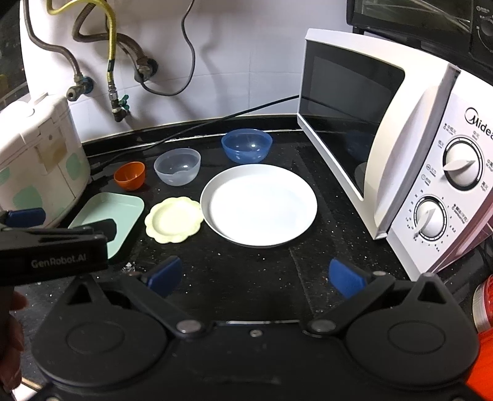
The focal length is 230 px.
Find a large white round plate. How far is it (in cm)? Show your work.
Pixel: (254, 205)
Edges: (200, 205), (317, 205)
Apparent size = 317 - 200 = 117 px
Physical size ~ 18.3 cm
Distance = focal length * physical size / apparent size = 230 * 18.3 / 117 = 36.0 cm
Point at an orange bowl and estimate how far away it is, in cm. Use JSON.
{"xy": [129, 177], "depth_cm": 41.8}
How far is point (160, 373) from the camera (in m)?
0.037
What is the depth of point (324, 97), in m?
0.374
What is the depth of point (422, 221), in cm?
18.6
